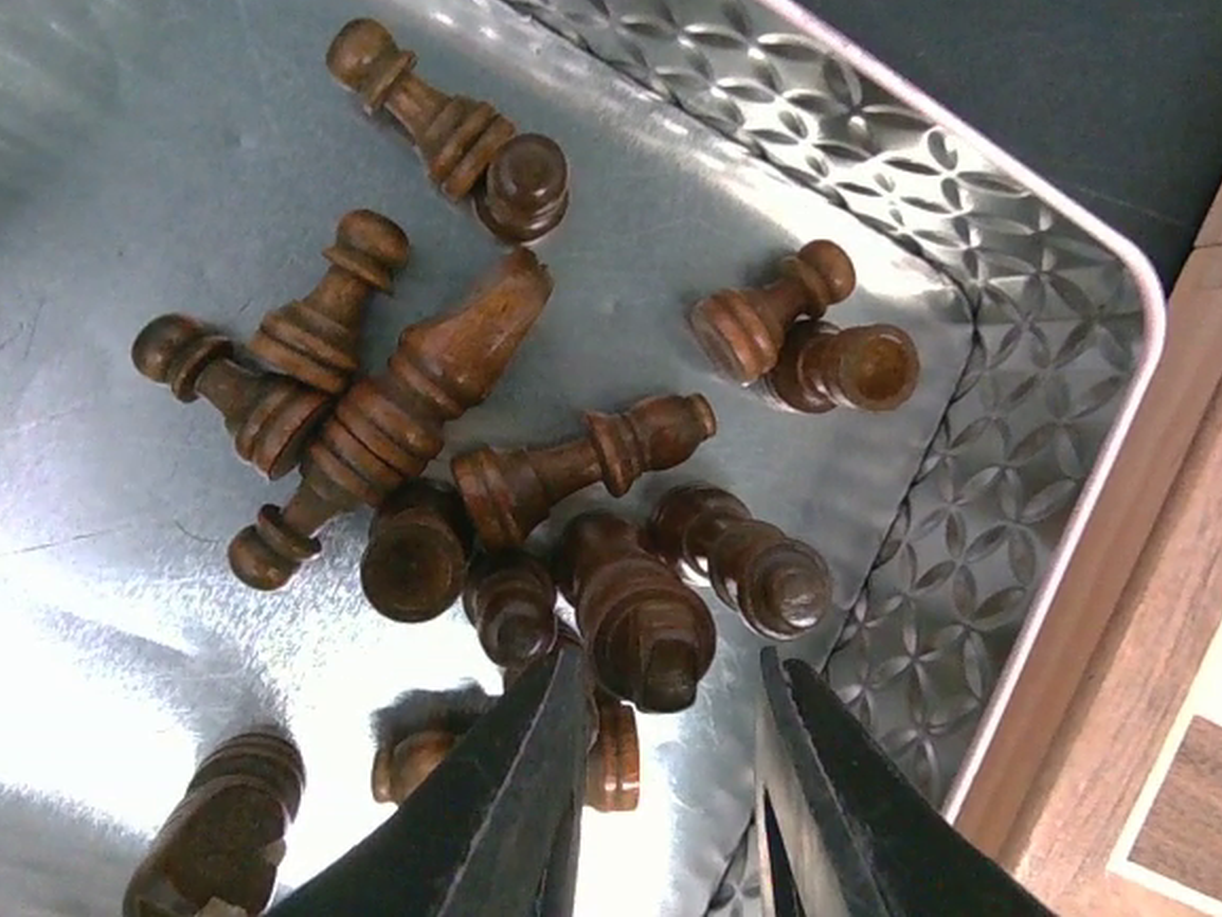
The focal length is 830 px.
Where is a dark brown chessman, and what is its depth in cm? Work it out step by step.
Position in the image: (272, 414)
Edges: (137, 337), (306, 441)
Span in pixels = sqrt((306 - 137)^2 + (441 - 337)^2) = 198 px
True span: about 2.8 cm
Distance from the camera = focal length * true span / span in pixels = 830 * 2.8 / 198 = 11.7 cm
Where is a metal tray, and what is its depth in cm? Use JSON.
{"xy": [178, 149], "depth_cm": 12.6}
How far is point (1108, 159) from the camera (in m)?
0.170
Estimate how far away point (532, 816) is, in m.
0.067
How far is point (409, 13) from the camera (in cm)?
13.3
